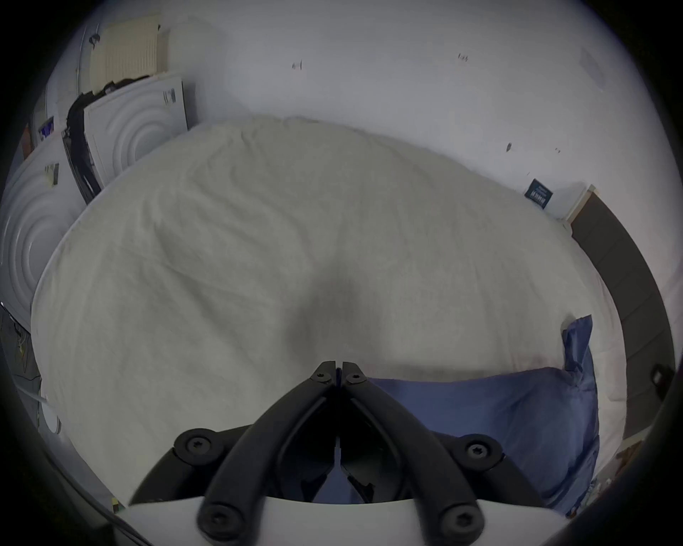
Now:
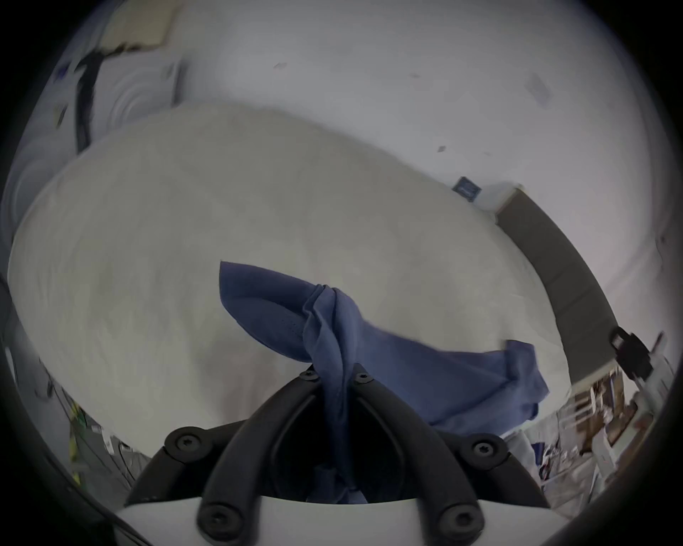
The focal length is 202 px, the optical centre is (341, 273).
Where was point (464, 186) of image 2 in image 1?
[535, 190]
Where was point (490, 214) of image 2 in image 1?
[563, 223]
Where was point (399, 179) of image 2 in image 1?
[477, 202]
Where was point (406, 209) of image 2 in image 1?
[498, 268]
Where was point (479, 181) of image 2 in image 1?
[550, 183]
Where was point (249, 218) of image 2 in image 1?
[261, 371]
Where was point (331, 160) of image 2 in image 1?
[387, 189]
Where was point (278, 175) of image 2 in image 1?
[306, 246]
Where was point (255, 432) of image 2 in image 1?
on the gripper
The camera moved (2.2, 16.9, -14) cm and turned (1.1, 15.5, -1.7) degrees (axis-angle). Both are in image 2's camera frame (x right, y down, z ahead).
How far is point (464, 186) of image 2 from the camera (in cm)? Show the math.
Match in image 1: (535, 190)
Lens distortion: too large to triangulate
Depth by eye: about 105.4 cm
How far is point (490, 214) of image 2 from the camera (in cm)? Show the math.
Match in image 1: (563, 223)
Lens distortion: too large to triangulate
Depth by eye: about 106.2 cm
